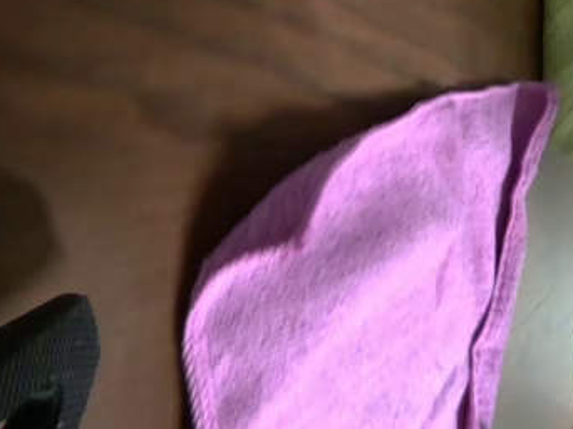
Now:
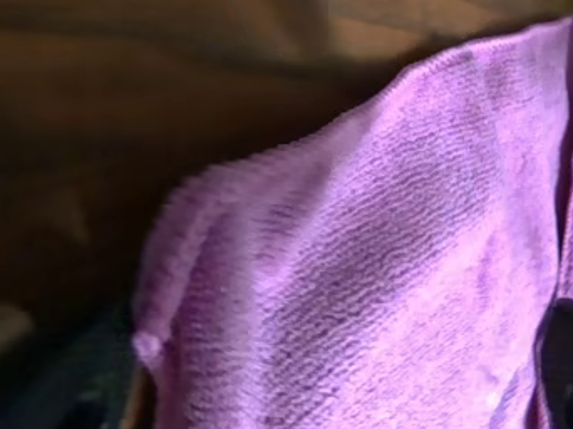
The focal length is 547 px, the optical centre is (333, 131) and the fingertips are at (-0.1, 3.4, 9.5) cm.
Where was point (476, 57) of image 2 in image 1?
[455, 105]
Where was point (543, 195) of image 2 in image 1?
[488, 220]
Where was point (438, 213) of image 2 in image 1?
[414, 213]
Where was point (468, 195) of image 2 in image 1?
[436, 204]
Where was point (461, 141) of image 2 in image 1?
[437, 164]
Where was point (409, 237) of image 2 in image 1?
[395, 225]
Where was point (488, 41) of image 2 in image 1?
[462, 93]
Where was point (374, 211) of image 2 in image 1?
[375, 201]
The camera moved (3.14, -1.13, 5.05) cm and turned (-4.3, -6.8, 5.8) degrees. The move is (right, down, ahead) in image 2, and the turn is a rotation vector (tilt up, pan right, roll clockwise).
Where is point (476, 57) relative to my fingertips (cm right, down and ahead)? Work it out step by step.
Same point in image 1: (455, 105)
Lens distortion: small
Corrected for the turn = (455, 105) rotated by (4.3, 6.8, -5.8) degrees = (521, 46)
Shift in x = 521 − 476 = 45 px
Pixels from centre = 521 − 333 = 188 px
Depth = (focal length × move right − pixels from centre × move ahead) ÷ shift = (547 × 3.14 − 188 × 5.05) ÷ 45 = (1717.58 − 949.4) ÷ 45 = 768.18 ÷ 45 = 17.1 cm
Right of the camera = (x − centre x) × depth ÷ focal length = (476 − 333) × 17.1 ÷ 547 = 4.5 cm
Down from the camera = (y − centre y) × depth ÷ focal length = (57 − 131) × 17.1 ÷ 547 = -2.3 cm
From the fingertips = (right, down, depth) − fingertips = (4.5, -2.3, 17.1) − (-0.1, 3.4, 9.5) = (4.6, -5.7, 7.6) cm
Between the fingers? no
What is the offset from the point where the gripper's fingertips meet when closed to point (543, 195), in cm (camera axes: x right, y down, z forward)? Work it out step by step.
Same point in image 1: (488, 220)
Lens distortion: small
Corrected for the turn = (488, 220) rotated by (4.3, 6.8, -5.8) degrees = (566, 161)
Shift in y = 161 − 195 = -34 px
Pixels from centre = 161 − 131 = 30 px
Depth = (focal length × move down − pixels from centre × move ahead) ÷ shift = (547 × (-1.13) − 30 × 5.05) ÷ (-34) = (-618.11 − 151.5) ÷ (-34) = -769.61 ÷ (-34) = 22.6 cm
Right of the camera = (x − centre x) × depth ÷ focal length = (543 − 333) × 22.6 ÷ 547 = 8.7 cm
Down from the camera = (y − centre y) × depth ÷ focal length = (195 − 131) × 22.6 ÷ 547 = 2.6 cm
From the fingertips = (right, down, depth) − fingertips = (8.7, 2.6, 22.6) − (-0.1, 3.4, 9.5) = (8.8, -0.8, 13.1) cm
Between the fingers? no
